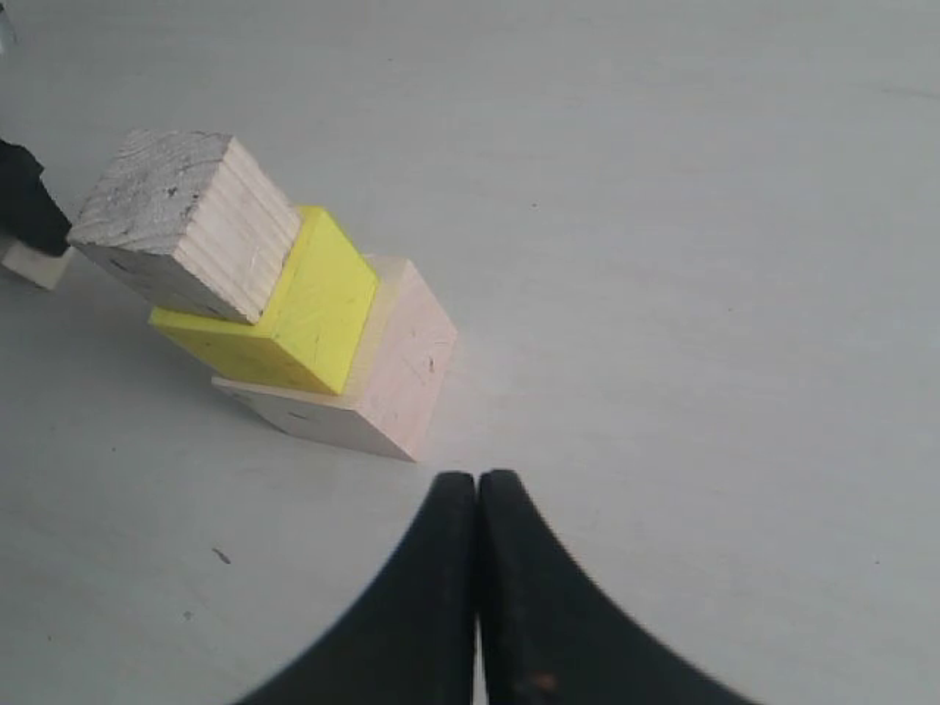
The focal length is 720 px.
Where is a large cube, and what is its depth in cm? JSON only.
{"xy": [301, 344], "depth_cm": 29.1}
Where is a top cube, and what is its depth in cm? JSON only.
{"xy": [184, 219], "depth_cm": 23.7}
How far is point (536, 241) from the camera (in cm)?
43.1
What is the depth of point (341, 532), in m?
0.383
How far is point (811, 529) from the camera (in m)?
0.320
